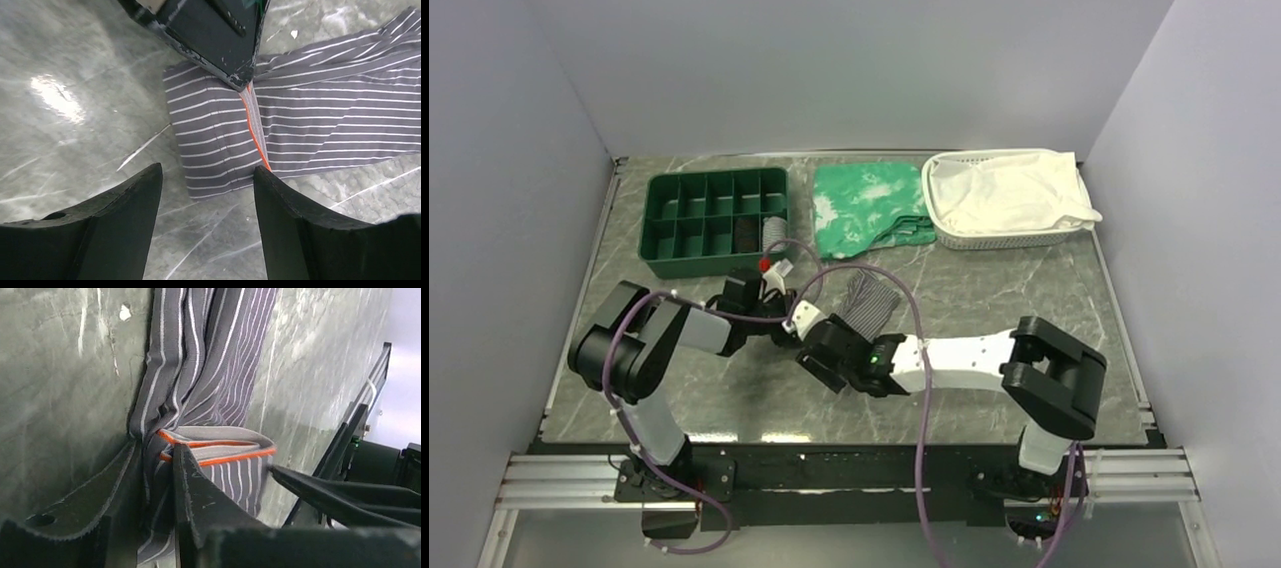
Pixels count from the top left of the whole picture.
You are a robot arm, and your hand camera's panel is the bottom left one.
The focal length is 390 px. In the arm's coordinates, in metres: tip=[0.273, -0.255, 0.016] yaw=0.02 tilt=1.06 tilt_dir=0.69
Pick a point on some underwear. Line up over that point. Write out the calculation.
Underwear: pixel (205, 294)
Spot straight below the gripper: (158, 450)
Offset right in the image ≈ 0.028 m
Offset up in the image ≈ 0.057 m
Image right, in the arm's axes = (cos(yaw), sin(yaw)) = (cos(0.02), sin(0.02)) = (1.000, 0.020)
Image up, in the arm's axes = (-sin(yaw), cos(yaw)) = (-0.020, 1.000)
Move = offset right × image right + offset up × image up = 0.028 × (1.000, 0.020) + 0.057 × (-0.020, 1.000) = (0.027, 0.058) m
Goal = tip + move = (0.273, -0.255) + (0.027, 0.058) = (0.300, -0.197) m
Distance to move = √(0.027² + 0.058²) = 0.064 m
Lined up before the move (within 0.02 m)? 0.064 ≥ 0.02, so no
